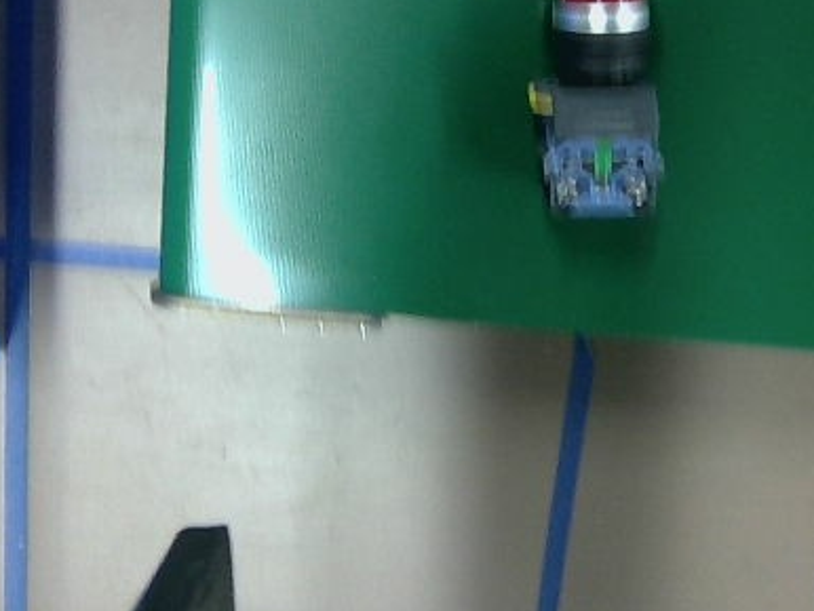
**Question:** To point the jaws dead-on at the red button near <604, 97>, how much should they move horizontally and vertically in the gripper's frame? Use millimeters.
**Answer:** 32 mm to the right; 71 mm up

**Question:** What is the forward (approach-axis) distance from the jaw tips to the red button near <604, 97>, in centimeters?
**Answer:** 16.5 cm

